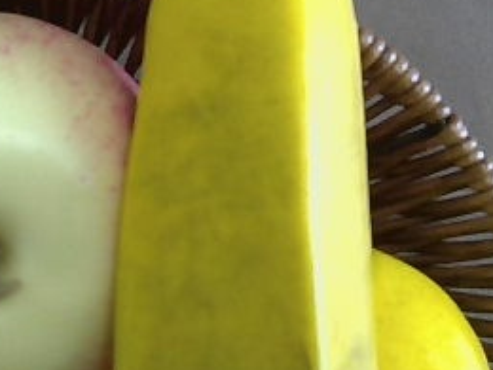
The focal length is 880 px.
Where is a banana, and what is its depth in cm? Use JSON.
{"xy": [245, 367], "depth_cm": 12.6}
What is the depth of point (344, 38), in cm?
14.2
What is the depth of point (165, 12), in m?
0.151
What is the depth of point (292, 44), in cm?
13.6
